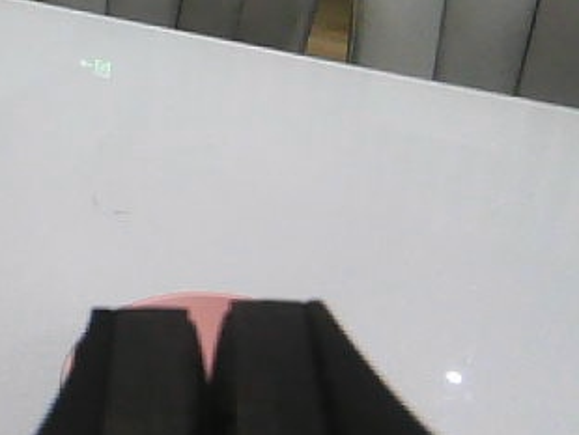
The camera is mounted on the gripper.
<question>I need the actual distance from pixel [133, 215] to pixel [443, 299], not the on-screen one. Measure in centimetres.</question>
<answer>21.0 cm</answer>
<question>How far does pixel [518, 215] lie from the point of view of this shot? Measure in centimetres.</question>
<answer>71.1 cm</answer>
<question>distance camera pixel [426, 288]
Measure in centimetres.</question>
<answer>60.4 cm</answer>
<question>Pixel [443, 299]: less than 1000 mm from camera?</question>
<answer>yes</answer>
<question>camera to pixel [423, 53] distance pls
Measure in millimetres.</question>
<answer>1309 mm</answer>
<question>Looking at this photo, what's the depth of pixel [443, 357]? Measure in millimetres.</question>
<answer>543 mm</answer>
